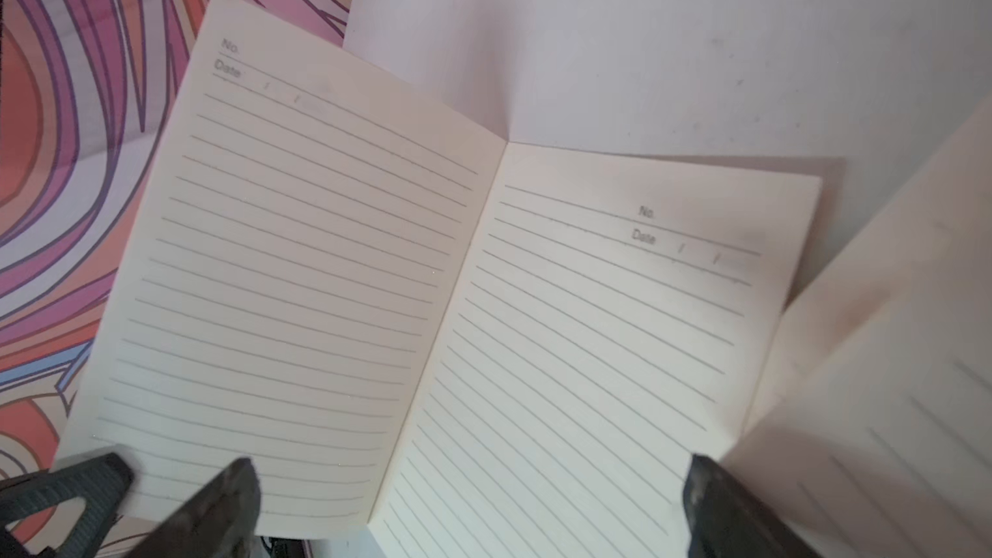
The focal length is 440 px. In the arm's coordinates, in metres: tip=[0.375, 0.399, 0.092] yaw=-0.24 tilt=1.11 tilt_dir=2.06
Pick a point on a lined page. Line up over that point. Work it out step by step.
Lined page: at (318, 186)
Where the gripper would land: (670, 447)
Offset right in the picture ≈ -0.109 m
Offset up in the picture ≈ 0.095 m
Picture right, in the arm's axes = (cos(yaw), sin(yaw)) = (cos(-0.24), sin(-0.24)) = (0.971, -0.238)
Picture up, in the arm's axes = (-sin(yaw), cos(yaw)) = (0.238, 0.971)
Move = offset right × picture right + offset up × picture up = -0.109 × (0.971, -0.238) + 0.095 × (0.238, 0.971) = (-0.083, 0.118) m
Goal = tip + move = (0.375, 0.399) + (-0.083, 0.118) = (0.292, 0.517) m
Length of the move = √((-0.083)² + 0.118²) = 0.144 m
Lined up before moving (within 0.02 m)? 0.144 ≥ 0.02, so no
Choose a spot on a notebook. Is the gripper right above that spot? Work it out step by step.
Notebook: at (466, 324)
Where the gripper would land: (670, 447)
Offset right in the picture ≈ -0.111 m
Offset up in the picture ≈ 0.042 m
Picture right, in the arm's axes = (cos(yaw), sin(yaw)) = (cos(-0.24), sin(-0.24)) = (0.971, -0.238)
Picture up, in the arm's axes = (-sin(yaw), cos(yaw)) = (0.238, 0.971)
Move = offset right × picture right + offset up × picture up = -0.111 × (0.971, -0.238) + 0.042 × (0.238, 0.971) = (-0.098, 0.067) m
Goal = tip + move = (0.375, 0.399) + (-0.098, 0.067) = (0.277, 0.466) m
Length of the move = √((-0.098)² + 0.067²) = 0.119 m
Lined up (within 0.02 m)? 0.119 ≥ 0.02, so no
